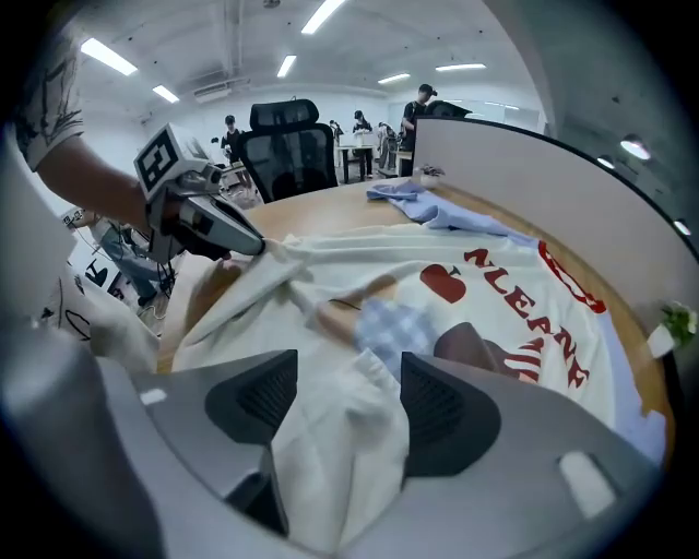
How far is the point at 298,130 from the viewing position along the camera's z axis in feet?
2.262

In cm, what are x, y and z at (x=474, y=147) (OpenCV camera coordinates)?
(40.5, -40.6, 38.1)

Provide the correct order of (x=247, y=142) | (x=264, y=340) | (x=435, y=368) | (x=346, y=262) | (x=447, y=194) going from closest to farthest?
(x=435, y=368) → (x=264, y=340) → (x=346, y=262) → (x=447, y=194) → (x=247, y=142)

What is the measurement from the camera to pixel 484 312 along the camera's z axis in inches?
5.51

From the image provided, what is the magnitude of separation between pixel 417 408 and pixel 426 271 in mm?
151

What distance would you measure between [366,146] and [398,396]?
12.627ft

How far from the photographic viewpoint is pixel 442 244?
21.8cm

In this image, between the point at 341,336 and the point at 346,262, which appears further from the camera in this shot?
the point at 346,262

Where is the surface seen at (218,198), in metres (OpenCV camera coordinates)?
(-0.180, -0.104, 0.182)

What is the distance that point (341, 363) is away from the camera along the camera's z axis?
11.8 centimetres

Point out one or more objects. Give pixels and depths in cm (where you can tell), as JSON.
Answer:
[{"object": "grey partition", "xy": [523, 163]}, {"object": "cloth", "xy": [493, 307], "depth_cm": 14.4}]

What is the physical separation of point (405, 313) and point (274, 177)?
2.921ft

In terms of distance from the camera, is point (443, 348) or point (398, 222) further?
point (398, 222)

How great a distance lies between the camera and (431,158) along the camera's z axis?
535mm

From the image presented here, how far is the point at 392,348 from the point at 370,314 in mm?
37

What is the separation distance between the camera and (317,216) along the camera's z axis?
1.059 ft

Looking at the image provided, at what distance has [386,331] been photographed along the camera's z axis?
0.446ft

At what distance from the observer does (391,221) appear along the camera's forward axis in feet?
0.977
